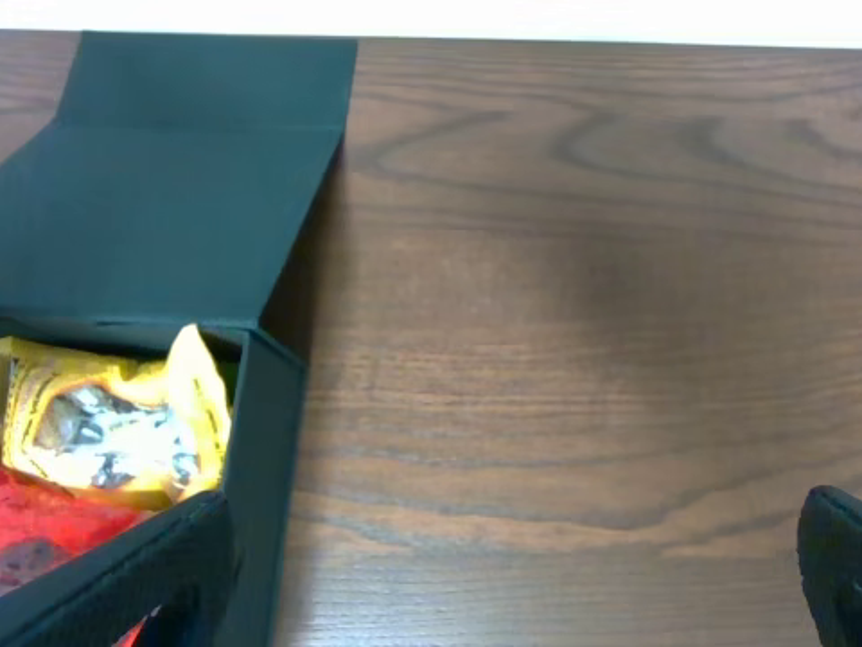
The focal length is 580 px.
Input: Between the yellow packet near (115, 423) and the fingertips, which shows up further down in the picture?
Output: The fingertips.
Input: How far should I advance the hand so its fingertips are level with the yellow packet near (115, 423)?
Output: About 16.2 cm.
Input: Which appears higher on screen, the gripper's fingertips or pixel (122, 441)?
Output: Pixel (122, 441).
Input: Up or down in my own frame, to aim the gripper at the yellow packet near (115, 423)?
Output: Down.
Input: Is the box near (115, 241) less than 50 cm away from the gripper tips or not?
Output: Yes.
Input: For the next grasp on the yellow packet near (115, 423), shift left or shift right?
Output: Left.
